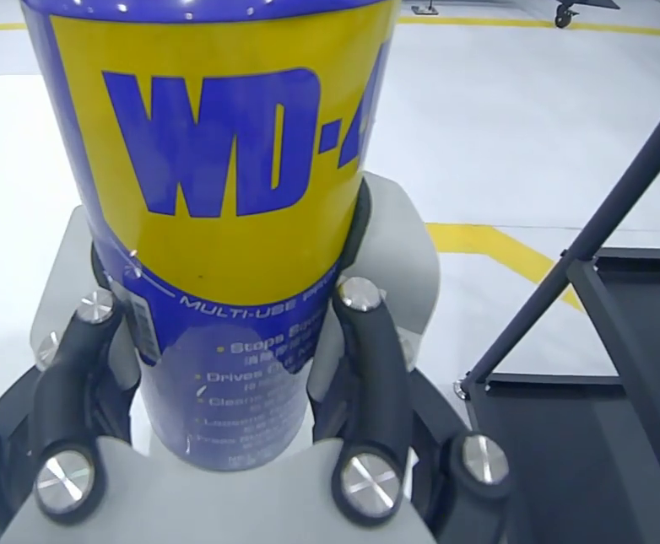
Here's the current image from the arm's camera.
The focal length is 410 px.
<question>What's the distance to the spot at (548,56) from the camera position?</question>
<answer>71 inches</answer>
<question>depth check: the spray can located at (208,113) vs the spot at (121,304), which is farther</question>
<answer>The spot at (121,304)</answer>
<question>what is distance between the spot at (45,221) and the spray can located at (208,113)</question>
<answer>9 inches</answer>
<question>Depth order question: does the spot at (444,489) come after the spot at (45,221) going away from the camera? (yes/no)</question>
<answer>No</answer>
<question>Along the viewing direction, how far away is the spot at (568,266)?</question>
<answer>22 inches</answer>
